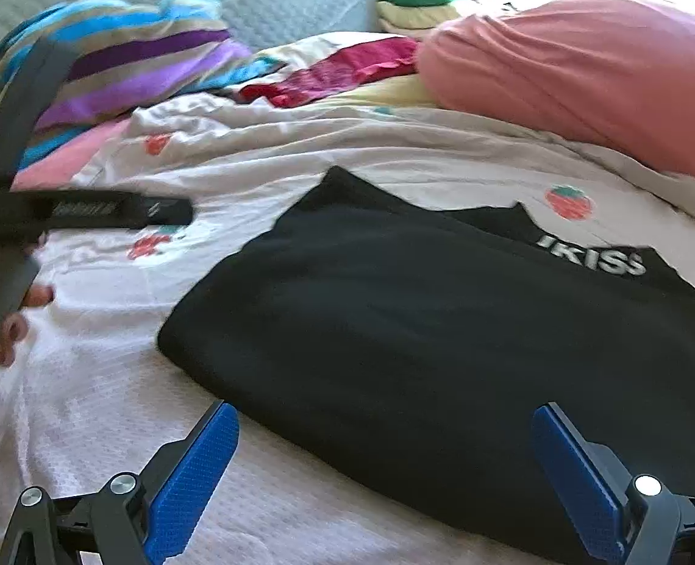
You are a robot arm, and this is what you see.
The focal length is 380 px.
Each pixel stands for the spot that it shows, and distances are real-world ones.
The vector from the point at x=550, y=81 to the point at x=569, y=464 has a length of 49.1 centimeters.
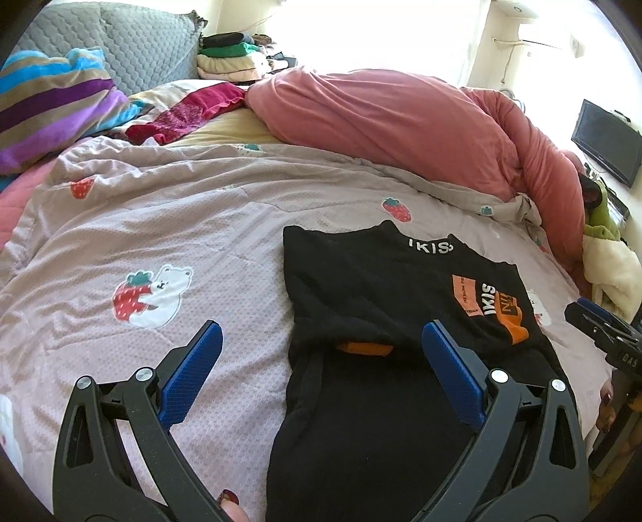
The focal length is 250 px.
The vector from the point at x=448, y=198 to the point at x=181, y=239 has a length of 53.5 centimeters.
